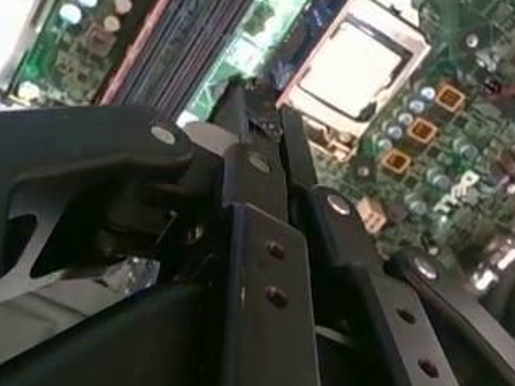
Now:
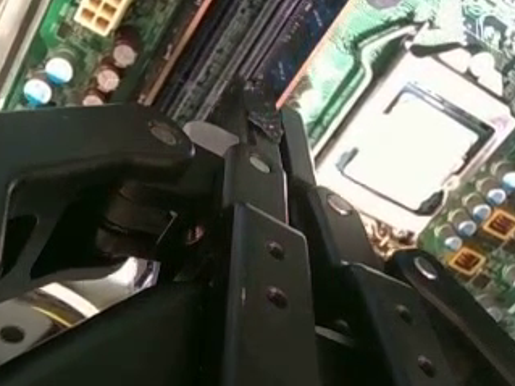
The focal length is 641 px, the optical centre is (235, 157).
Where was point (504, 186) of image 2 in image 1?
[422, 99]
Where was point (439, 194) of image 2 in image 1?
[373, 105]
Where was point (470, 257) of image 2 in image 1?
[399, 158]
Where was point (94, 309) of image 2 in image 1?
hidden
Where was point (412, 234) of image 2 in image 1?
[354, 138]
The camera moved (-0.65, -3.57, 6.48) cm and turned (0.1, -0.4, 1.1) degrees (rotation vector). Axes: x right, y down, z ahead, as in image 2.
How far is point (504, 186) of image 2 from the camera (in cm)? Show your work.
Same point in image 1: (422, 99)
Lens distortion: small
Without the rotation = (422, 99) rotated by (-0.1, 0.4, -1.1) degrees = (426, 96)
Disparity in y = 96 - 186 = -90 px
Pixels from centre = 96 - 157 = -61 px
Depth = (focal length × move down - pixels from centre × move ahead) / disparity = (641 × (-3.57) - (-61) × 6.48) / (-90) = (-2288.37 - (-395.28)) / (-90) = -1893.09 / (-90) = 21.0 cm
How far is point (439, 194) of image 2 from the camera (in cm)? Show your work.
Same point in image 1: (373, 105)
Lens distortion: small
Without the rotation = (373, 105) rotated by (-0.1, 0.4, -1.1) degrees = (377, 103)
Disparity in y = 103 - 194 = -91 px
Pixels from centre = 103 - 157 = -54 px
Depth = (focal length × move down - pixels from centre × move ahead) / disparity = (641 × (-3.57) - (-54) × 6.48) / (-91) = (-2288.37 - (-349.92)) / (-91) = -1938.45 / (-91) = 21.3 cm
